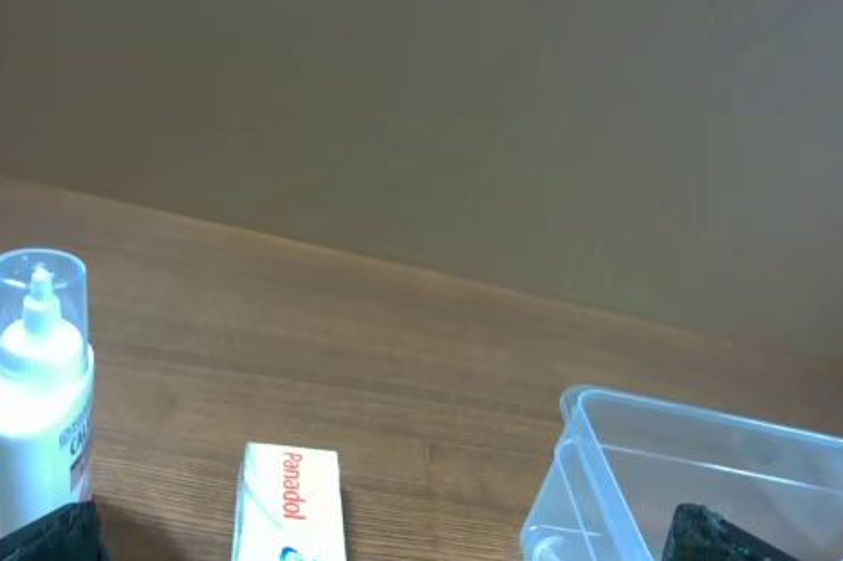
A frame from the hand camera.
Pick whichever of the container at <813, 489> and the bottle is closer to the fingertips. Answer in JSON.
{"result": "bottle"}

